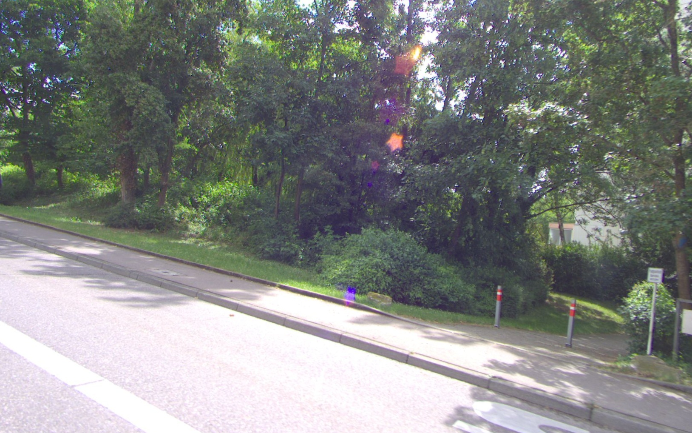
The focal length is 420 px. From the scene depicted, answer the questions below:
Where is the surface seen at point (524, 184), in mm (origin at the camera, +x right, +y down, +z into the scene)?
(4977, -848, 11577)

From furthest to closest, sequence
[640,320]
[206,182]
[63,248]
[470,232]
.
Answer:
[206,182], [470,232], [63,248], [640,320]

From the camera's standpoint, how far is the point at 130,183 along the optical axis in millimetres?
17512

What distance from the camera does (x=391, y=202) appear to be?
604 inches

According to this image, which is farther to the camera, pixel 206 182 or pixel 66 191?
pixel 66 191

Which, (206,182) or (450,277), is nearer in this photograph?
(450,277)

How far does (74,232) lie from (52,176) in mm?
20476

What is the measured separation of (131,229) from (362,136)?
992 cm

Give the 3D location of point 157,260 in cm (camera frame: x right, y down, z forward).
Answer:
(-466, 106, 1049)

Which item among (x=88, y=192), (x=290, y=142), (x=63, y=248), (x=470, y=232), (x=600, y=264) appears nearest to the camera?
(x=63, y=248)

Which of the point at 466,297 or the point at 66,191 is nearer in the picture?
the point at 466,297

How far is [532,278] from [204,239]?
555 inches

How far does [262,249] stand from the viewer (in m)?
15.6

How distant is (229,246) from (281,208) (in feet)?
14.5

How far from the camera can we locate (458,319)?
29.1 ft

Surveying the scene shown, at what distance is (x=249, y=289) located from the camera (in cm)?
828

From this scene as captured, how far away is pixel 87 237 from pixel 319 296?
28.7 feet

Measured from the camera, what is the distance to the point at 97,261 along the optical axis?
358 inches

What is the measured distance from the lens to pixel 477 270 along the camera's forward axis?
13463 millimetres

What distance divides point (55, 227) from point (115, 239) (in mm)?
3024

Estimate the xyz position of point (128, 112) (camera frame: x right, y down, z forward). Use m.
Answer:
(-8.60, -3.94, 16.94)

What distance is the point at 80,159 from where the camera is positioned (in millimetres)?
21363

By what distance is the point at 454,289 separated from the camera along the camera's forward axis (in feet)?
35.9
